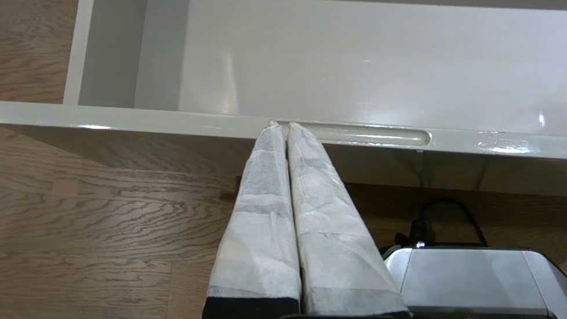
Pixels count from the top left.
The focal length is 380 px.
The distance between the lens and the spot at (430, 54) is 54.6 cm.
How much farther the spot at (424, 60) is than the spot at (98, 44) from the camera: 15.6 cm.
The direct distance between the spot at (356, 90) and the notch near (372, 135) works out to 23.7 cm.
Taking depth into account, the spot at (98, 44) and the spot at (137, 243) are 57.5 cm apart.
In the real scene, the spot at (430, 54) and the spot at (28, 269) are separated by 92.8 cm, point to point.
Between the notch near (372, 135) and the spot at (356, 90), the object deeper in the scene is the spot at (356, 90).
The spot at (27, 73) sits 90.7 cm from the camera.
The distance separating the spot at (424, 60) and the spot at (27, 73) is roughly 92.5 cm.
